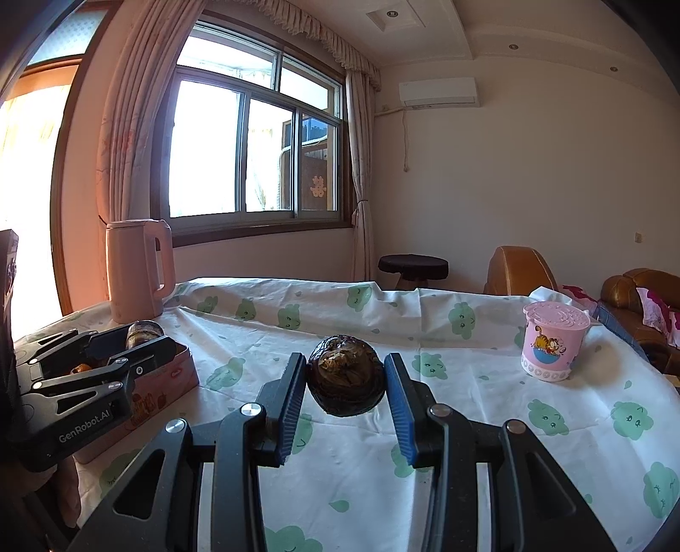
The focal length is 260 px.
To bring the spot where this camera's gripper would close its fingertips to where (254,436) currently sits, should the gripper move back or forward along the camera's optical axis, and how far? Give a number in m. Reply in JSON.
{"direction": "back", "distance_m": 0.062}

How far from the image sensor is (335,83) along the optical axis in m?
1.936

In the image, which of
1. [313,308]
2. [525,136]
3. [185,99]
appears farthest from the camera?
[525,136]

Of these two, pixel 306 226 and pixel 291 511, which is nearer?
pixel 291 511

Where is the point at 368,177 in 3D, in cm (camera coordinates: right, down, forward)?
(23.6, -107.9, 227.0)

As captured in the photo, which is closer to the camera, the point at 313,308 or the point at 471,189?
the point at 313,308

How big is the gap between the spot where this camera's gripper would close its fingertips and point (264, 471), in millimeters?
126

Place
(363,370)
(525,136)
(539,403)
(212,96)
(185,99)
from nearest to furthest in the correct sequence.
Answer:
(363,370), (539,403), (185,99), (212,96), (525,136)

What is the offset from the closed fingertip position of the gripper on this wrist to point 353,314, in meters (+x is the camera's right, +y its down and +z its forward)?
(0.015, -0.001, 0.286)

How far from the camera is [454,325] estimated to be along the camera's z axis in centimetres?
36.8

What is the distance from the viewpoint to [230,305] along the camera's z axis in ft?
1.544

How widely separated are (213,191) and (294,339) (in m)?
1.330

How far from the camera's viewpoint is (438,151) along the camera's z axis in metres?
2.085

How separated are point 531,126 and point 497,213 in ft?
3.131

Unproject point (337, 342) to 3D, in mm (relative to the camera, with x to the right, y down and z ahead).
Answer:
(-3, 24, 123)

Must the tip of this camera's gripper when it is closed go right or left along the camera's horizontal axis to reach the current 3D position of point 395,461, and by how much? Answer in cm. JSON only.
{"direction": "right", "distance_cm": 4.1}

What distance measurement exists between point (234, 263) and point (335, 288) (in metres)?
1.168

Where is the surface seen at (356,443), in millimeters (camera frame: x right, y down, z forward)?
(11, 129, 197)

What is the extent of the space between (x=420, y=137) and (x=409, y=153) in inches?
8.03

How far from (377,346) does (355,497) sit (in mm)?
239

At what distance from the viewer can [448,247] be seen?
7.452 feet

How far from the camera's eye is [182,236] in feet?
3.693

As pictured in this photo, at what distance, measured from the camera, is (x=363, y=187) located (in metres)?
2.256

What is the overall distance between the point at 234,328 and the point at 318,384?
0.352m

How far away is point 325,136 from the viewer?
2112 mm

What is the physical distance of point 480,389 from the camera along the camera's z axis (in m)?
0.257

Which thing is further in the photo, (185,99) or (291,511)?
(185,99)
